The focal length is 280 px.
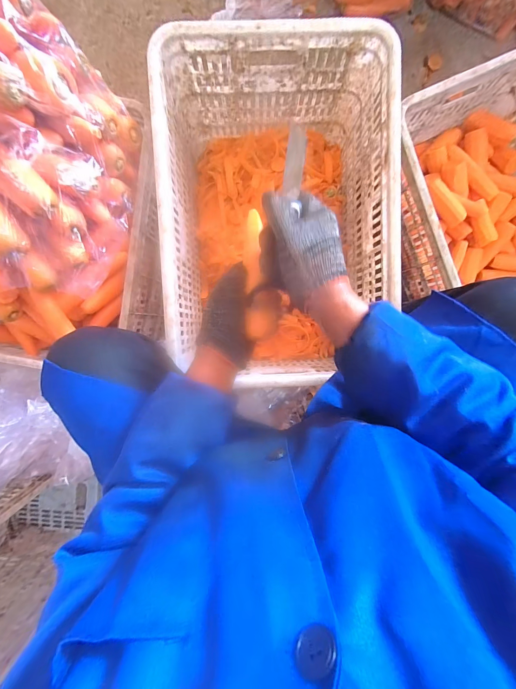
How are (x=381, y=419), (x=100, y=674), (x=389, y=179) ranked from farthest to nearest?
1. (x=389, y=179)
2. (x=381, y=419)
3. (x=100, y=674)

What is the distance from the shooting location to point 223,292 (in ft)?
1.173

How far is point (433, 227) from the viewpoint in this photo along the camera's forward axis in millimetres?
552

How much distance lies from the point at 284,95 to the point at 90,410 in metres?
0.721

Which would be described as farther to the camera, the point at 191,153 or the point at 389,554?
the point at 191,153

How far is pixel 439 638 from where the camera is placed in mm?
132

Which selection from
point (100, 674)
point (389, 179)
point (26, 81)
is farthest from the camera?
point (389, 179)

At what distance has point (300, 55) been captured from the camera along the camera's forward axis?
52.2 cm

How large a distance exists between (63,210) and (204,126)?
486 mm

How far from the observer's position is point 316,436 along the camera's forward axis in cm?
29.6

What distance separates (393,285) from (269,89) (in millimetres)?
483

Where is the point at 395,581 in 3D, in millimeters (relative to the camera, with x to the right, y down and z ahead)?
(75, 129, 156)

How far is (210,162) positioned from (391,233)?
1.687 ft

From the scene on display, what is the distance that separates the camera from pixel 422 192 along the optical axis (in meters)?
0.547

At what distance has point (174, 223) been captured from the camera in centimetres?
53.1

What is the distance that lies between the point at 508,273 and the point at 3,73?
101.4 centimetres

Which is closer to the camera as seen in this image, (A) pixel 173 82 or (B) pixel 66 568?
(B) pixel 66 568

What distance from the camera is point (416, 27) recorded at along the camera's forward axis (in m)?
0.775

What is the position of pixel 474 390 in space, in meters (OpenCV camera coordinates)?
(0.203, 0.043, 0.267)

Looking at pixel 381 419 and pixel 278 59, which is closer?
pixel 381 419

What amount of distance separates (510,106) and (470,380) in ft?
2.632

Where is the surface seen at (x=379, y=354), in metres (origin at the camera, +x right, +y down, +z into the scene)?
(0.120, 0.010, 0.282)

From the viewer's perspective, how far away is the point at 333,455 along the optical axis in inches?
10.09
